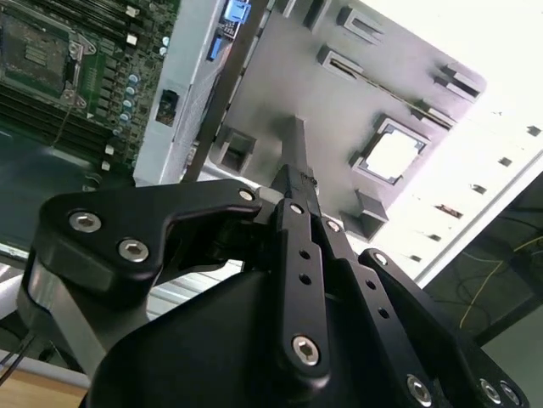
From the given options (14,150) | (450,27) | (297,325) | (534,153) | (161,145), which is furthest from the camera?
(534,153)

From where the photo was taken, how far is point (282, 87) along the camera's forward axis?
33.3cm

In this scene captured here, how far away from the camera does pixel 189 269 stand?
108 mm

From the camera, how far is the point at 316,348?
6.6 cm

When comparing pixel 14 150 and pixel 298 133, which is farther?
pixel 14 150

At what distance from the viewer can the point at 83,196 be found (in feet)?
0.261

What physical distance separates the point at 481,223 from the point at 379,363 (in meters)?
0.417

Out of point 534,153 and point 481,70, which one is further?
point 534,153

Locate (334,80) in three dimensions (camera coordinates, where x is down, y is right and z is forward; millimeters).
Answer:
(-118, 63, 327)

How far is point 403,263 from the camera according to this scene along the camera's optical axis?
45.5 centimetres

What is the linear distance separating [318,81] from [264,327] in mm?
296

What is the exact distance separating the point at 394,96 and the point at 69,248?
1.086 ft

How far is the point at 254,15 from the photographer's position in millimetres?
295

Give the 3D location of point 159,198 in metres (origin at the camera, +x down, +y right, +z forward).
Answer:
(-0.001, -0.031, 0.093)

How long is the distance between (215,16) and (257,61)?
168mm

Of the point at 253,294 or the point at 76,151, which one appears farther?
the point at 76,151

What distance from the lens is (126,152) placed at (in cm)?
36.3

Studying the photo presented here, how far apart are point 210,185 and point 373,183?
1.010 feet

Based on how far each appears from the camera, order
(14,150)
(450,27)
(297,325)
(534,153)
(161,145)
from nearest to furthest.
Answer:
1. (297,325)
2. (161,145)
3. (450,27)
4. (14,150)
5. (534,153)

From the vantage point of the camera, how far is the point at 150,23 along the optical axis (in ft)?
0.963

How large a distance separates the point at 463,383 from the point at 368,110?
299 millimetres

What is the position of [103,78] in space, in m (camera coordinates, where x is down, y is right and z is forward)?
(-0.117, -0.160, 0.318)

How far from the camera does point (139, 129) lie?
0.349 meters
